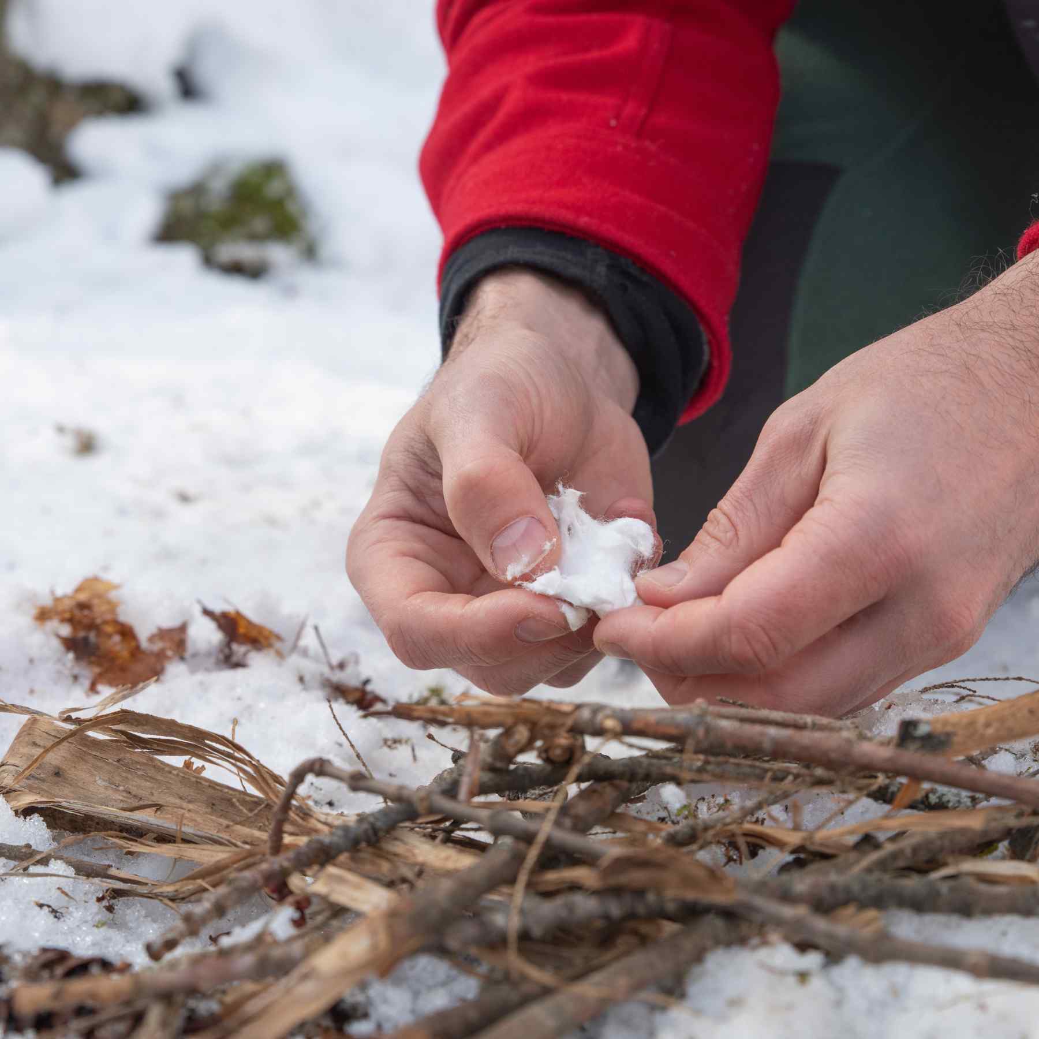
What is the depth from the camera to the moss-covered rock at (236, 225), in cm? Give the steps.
Opposite edges: (154, 235), (316, 235)
Actual size across the view ≈ 9.5 cm
Apparent size = 316 - 154 = 162 px
Focal length ≈ 2520 px
Depth = focal length * actual size / apparent size = 2520 * 9.5 / 162 = 147.8 cm
